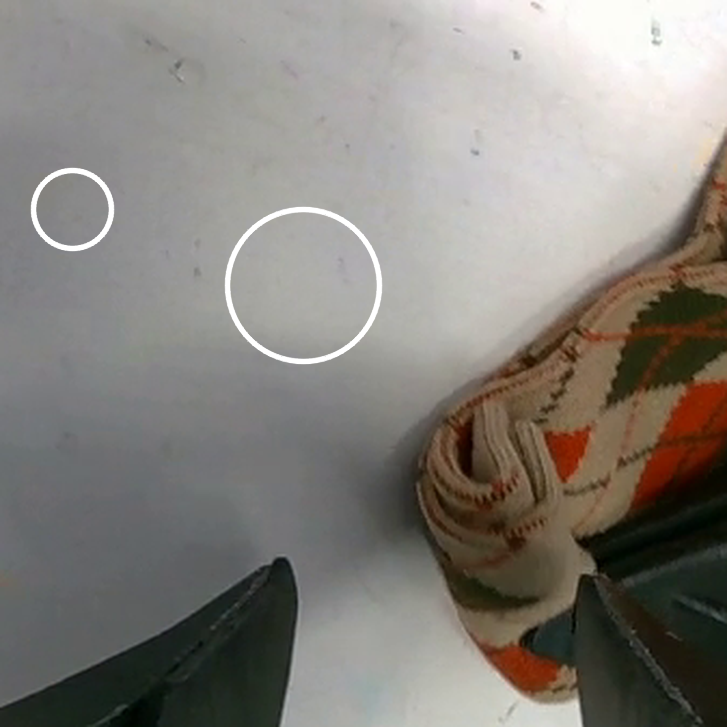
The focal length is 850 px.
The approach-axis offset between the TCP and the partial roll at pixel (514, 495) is 2 cm.
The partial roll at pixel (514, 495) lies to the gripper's right.
